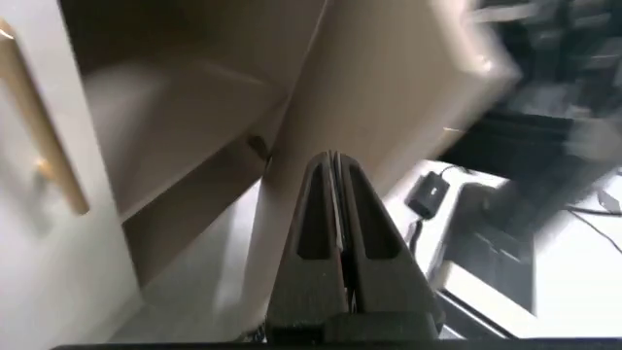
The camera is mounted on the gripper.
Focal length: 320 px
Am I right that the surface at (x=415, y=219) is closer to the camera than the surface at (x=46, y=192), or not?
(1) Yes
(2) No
2
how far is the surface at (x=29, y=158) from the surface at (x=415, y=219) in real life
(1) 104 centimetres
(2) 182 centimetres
1
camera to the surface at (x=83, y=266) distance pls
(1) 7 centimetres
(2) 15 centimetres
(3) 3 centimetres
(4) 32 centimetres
4
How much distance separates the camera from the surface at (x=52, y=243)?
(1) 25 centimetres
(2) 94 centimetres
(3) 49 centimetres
1
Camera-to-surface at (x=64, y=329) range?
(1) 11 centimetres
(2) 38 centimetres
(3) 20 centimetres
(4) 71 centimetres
2
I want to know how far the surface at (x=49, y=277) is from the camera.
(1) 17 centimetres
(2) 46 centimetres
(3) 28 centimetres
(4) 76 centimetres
3
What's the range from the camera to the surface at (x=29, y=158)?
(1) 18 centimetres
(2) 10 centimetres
1
